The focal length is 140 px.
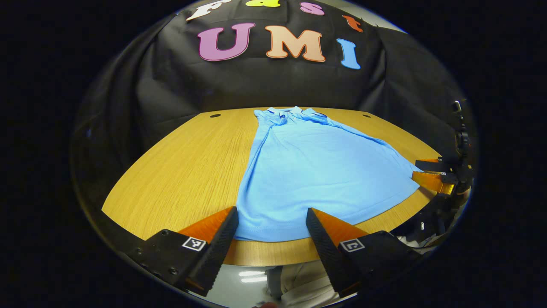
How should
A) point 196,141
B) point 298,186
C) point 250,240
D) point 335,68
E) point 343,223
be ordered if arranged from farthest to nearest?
point 335,68, point 196,141, point 298,186, point 250,240, point 343,223

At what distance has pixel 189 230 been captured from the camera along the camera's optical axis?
0.083 meters

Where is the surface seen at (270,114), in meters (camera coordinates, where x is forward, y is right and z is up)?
(0.510, -0.012, 0.193)

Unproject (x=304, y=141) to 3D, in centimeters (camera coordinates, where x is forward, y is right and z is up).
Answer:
(32.0, 7.5, 4.4)

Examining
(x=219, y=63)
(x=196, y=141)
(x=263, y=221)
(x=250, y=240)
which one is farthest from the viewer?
(x=219, y=63)

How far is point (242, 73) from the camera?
1.813 feet

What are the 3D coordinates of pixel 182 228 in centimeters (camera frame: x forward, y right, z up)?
(12.2, -11.5, -10.1)

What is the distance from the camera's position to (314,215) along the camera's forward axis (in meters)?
0.126

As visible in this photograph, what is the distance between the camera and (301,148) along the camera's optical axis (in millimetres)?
293

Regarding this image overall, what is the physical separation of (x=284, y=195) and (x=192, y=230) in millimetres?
128

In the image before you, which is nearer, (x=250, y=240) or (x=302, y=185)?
(x=250, y=240)

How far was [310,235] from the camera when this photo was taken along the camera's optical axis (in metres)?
0.126

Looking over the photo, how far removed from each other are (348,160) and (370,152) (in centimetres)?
8.7

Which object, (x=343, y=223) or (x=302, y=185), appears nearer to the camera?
(x=343, y=223)

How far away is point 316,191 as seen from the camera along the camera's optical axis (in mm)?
185

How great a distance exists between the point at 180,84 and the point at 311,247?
0.863 m

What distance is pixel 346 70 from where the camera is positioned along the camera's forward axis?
57.0 cm

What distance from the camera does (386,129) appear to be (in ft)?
1.456

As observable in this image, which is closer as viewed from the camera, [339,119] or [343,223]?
[343,223]

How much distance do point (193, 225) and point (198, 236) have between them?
0.020m

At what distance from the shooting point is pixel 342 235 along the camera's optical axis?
0.081m

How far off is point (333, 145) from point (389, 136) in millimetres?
310

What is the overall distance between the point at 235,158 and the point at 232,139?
0.101 m
